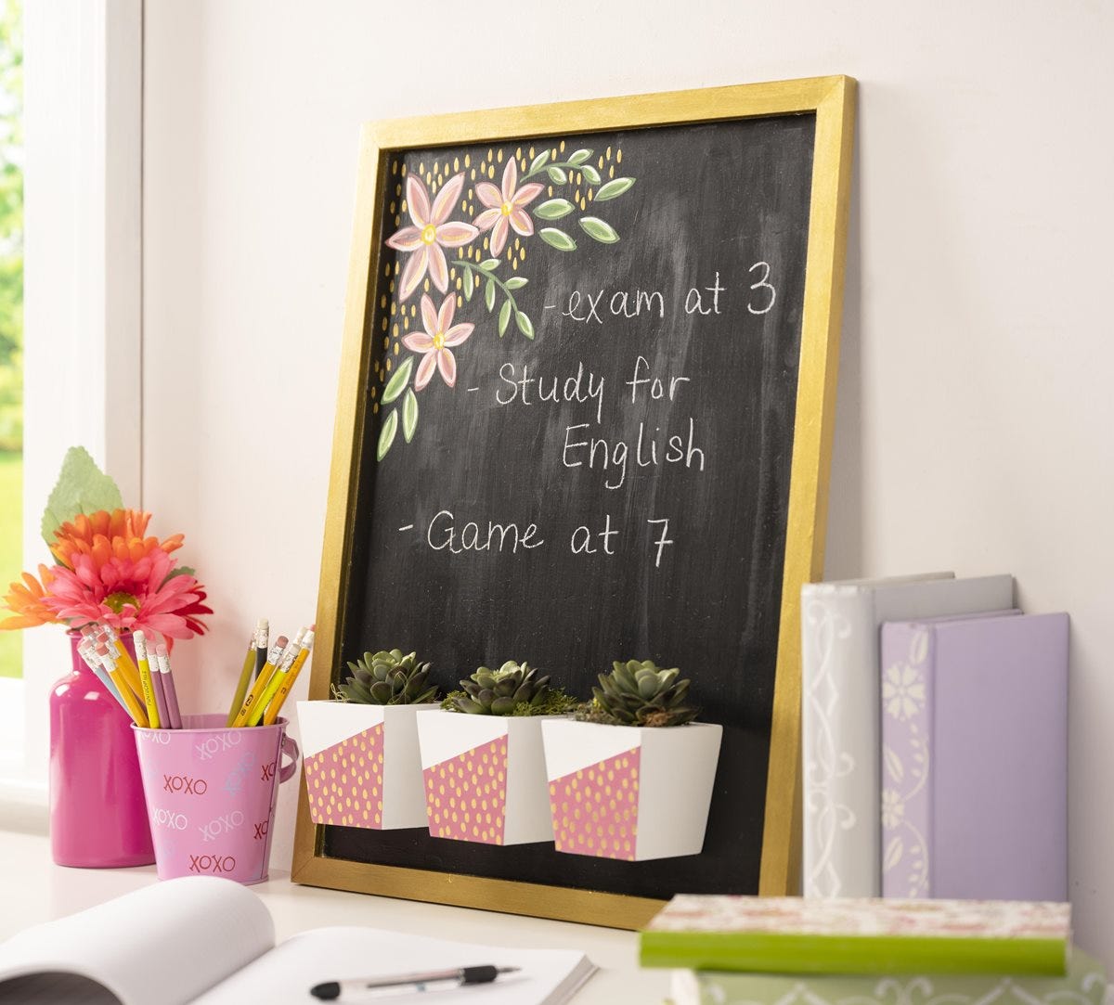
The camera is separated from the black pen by 1.44 meters.
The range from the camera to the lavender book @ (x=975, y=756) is 1.43 meters.
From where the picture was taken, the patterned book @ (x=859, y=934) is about 1.23 meters away.
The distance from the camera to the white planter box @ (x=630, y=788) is 1.60 meters.
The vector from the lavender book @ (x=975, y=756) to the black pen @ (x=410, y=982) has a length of 0.42 meters.
